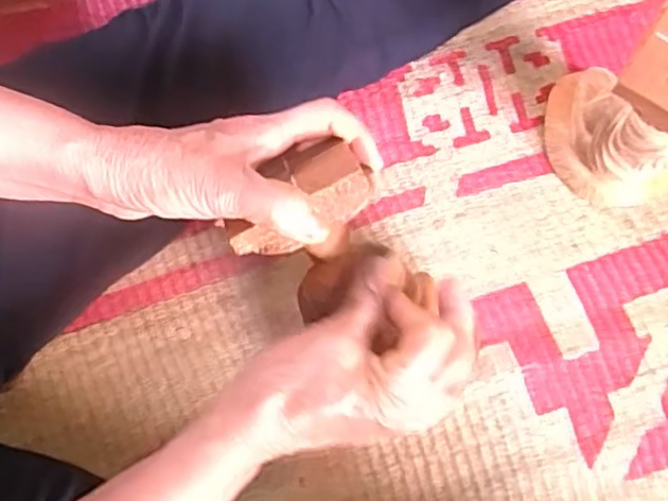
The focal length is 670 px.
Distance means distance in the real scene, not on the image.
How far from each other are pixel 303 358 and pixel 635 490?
0.985 feet

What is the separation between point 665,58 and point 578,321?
8.19 inches

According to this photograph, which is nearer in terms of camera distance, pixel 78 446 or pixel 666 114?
pixel 666 114

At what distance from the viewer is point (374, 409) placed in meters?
0.325

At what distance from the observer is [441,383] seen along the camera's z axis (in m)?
0.357

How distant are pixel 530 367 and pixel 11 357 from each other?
0.362m

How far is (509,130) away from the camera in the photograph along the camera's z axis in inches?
21.43

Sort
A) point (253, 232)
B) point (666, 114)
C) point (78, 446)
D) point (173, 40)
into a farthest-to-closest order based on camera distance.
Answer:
point (78, 446)
point (173, 40)
point (666, 114)
point (253, 232)

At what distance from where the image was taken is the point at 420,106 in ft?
1.776

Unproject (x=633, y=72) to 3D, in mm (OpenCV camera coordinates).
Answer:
(166, -99, 375)

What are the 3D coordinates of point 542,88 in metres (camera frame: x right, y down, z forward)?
(0.168, -0.132, 0.545)

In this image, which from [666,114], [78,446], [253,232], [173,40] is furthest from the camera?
[78,446]

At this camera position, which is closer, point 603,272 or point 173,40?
point 173,40

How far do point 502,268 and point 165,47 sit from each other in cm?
29.3

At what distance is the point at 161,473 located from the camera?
12.38 inches

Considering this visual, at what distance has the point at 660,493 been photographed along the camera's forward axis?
0.489 meters

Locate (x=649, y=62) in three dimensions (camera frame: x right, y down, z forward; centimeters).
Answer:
(17.5, -10.5, 37.6)

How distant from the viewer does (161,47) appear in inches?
16.63

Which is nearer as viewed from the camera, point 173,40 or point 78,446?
point 173,40

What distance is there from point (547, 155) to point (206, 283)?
0.932 ft

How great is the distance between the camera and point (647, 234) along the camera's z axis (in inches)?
20.86

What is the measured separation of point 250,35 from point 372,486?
0.321m

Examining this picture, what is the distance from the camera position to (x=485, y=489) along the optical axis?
0.485 meters
